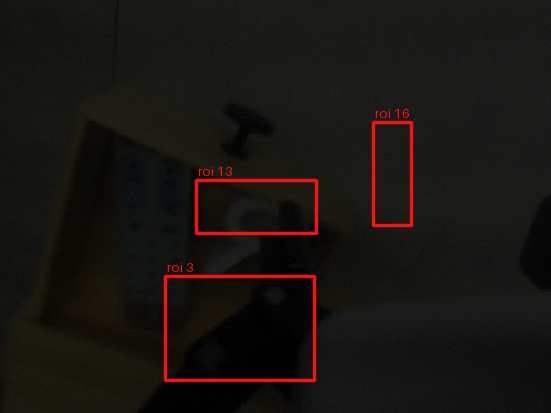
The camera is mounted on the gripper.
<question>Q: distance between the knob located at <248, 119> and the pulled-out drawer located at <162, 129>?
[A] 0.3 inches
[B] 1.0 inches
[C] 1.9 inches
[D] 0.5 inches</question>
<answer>C</answer>
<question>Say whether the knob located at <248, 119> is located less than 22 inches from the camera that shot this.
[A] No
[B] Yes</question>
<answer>B</answer>
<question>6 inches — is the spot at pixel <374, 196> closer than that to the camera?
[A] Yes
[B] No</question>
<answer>B</answer>
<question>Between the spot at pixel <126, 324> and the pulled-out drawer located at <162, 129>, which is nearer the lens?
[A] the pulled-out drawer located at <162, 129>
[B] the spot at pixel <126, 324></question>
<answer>A</answer>
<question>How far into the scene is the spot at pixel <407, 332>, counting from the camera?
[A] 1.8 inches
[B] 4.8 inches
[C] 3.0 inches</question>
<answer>C</answer>
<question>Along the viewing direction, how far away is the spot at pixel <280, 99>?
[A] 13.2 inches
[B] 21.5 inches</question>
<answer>A</answer>
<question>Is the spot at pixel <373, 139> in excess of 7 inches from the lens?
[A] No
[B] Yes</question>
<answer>B</answer>
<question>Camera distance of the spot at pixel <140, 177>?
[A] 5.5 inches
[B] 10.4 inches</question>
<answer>B</answer>
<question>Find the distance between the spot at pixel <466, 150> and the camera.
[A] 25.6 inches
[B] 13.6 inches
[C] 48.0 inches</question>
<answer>B</answer>
